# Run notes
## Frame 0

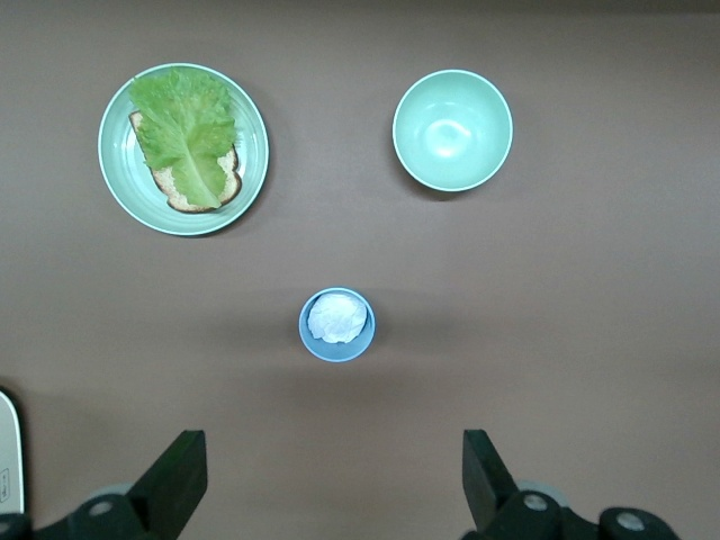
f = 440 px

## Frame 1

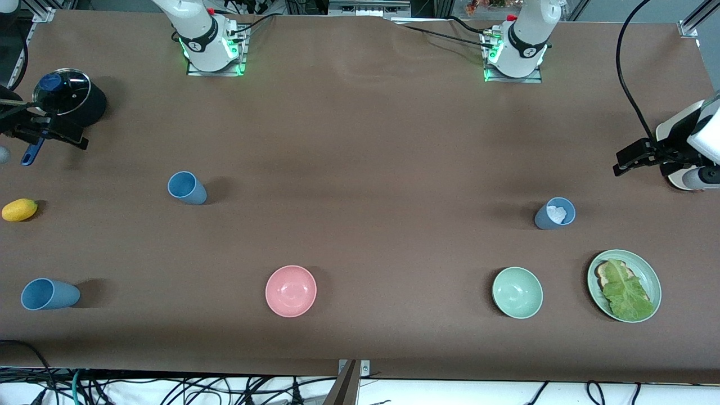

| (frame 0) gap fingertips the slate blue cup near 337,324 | 34 centimetres |
